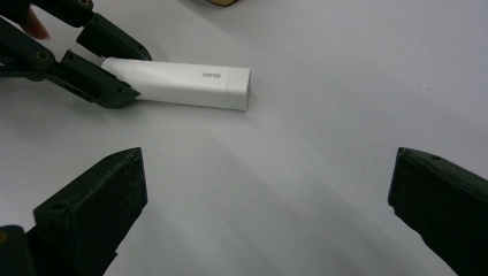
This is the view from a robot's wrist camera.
Prompt: Can you estimate how long the white tube seen at (212, 86) is (meters)? A rough figure will do. Tell me briefly.
Response: Best guess, 0.08 metres.

Prompt: How much is the width of the white tube seen at (212, 86) (meters)? A rough figure will do. Tell me briefly.
Response: Around 0.02 metres, I'd say.

